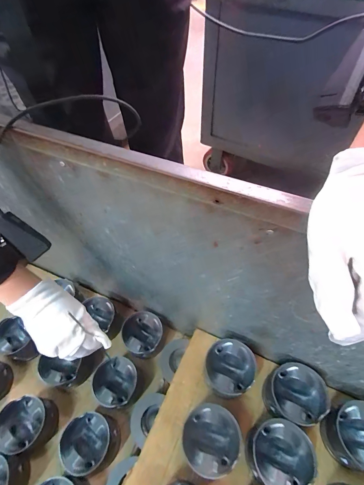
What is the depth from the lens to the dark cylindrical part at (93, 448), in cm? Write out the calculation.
Edges: (87, 412), (87, 477)
Real size parallel to the image plane: about 12.0 cm
Size in pixels = 477 - 412 = 65 px
Focal length: about 260 px
Distance = focal length * real size / size in pixels = 260 * 12.0 / 65 = 48.0 cm
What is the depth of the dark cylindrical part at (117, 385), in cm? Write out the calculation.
Edges: (114, 356), (114, 408)
Real size parallel to the image plane: about 10.9 cm
Size in pixels = 408 - 356 = 52 px
Distance = focal length * real size / size in pixels = 260 * 10.9 / 52 = 54.5 cm
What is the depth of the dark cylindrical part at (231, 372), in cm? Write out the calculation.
Edges: (228, 338), (228, 398)
Real size parallel to the image plane: about 10.9 cm
Size in pixels = 398 - 338 = 60 px
Distance = focal length * real size / size in pixels = 260 * 10.9 / 60 = 47.2 cm
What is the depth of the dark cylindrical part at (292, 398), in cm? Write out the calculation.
Edges: (262, 395), (329, 395)
Real size parallel to the image plane: about 11.5 cm
Size in pixels = 329 - 262 = 67 px
Distance = focal length * real size / size in pixels = 260 * 11.5 / 67 = 44.6 cm
